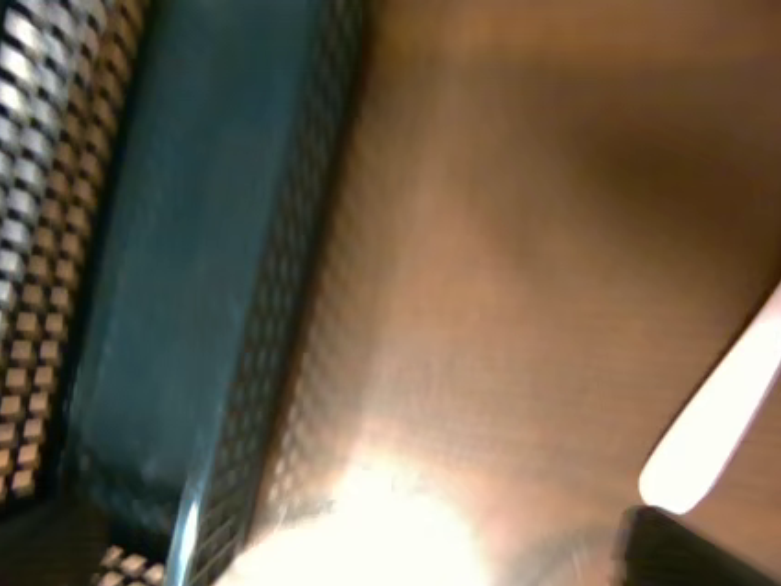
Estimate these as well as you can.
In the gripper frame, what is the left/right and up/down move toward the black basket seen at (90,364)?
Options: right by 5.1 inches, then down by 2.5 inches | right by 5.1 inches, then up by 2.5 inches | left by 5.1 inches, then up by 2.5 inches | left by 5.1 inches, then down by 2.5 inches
left by 5.1 inches, then down by 2.5 inches
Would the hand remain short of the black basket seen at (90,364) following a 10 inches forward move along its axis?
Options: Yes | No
No
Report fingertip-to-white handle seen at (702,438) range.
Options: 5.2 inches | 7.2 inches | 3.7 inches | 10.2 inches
7.2 inches
